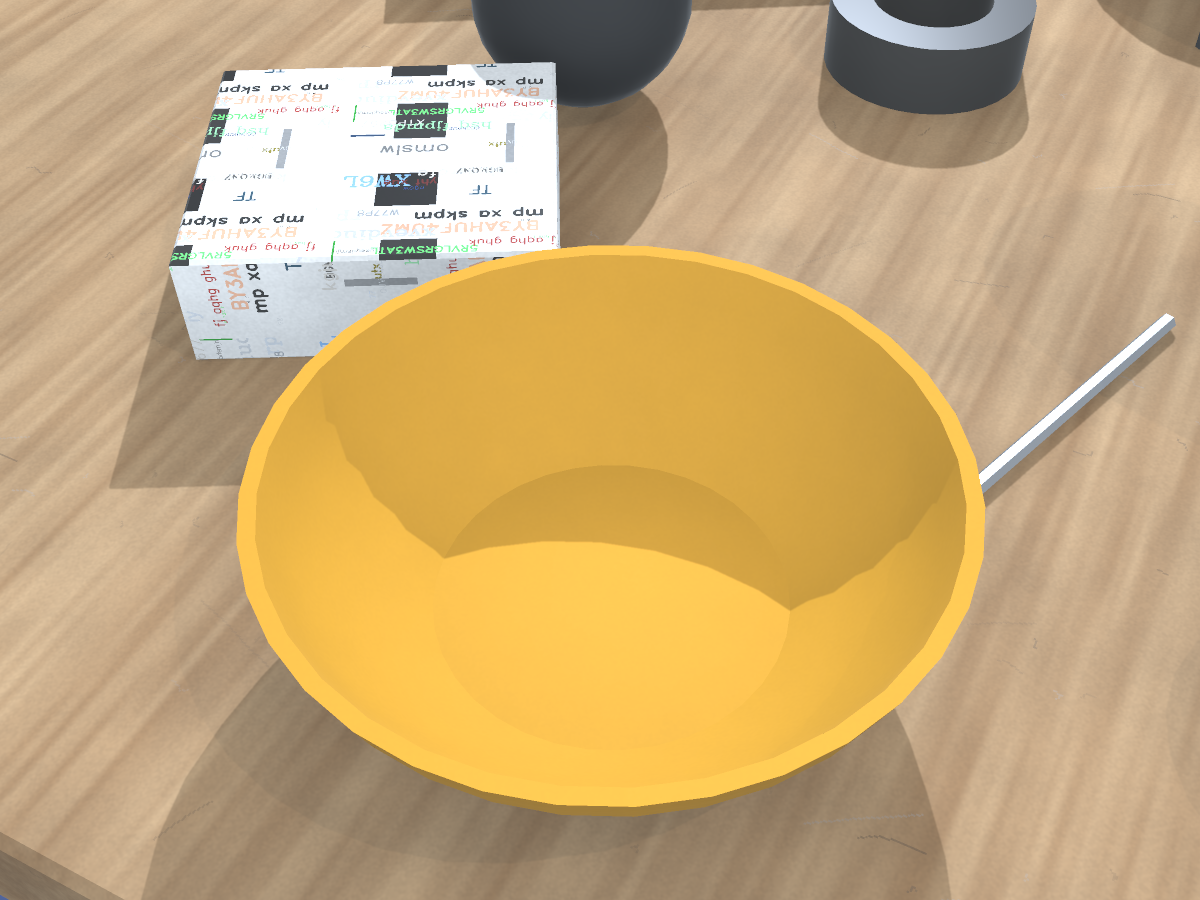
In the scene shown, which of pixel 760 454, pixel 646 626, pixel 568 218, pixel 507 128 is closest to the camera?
pixel 646 626

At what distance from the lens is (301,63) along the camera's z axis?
1.302 ft

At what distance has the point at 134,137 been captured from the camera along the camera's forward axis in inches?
14.69

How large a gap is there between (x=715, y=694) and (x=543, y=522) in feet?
0.165

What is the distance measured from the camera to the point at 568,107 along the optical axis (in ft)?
1.247

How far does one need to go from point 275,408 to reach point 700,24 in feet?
0.697

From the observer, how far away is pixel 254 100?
1.097ft

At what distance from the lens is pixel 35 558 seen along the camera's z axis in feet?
0.905

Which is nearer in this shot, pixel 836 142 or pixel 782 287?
pixel 782 287

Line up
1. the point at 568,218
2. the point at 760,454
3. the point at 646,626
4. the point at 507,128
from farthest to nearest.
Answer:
the point at 568,218, the point at 507,128, the point at 760,454, the point at 646,626

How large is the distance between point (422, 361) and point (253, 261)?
0.154 ft

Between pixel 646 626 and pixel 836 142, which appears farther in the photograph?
pixel 836 142

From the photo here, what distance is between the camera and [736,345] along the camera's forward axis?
0.280 m

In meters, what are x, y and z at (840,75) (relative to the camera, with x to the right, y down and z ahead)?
(0.065, -0.101, 0.384)

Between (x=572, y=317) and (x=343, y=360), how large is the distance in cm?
4.8

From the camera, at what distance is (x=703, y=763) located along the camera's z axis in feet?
0.755

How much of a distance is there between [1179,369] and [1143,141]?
0.282 feet

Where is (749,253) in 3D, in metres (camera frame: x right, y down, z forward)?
(0.035, -0.046, 0.337)

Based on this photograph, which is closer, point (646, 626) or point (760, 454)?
point (646, 626)

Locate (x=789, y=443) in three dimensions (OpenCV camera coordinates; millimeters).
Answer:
(36, -1, 275)

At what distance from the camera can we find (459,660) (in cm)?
25.3

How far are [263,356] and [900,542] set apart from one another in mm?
146

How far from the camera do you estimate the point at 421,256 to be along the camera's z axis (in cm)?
29.4
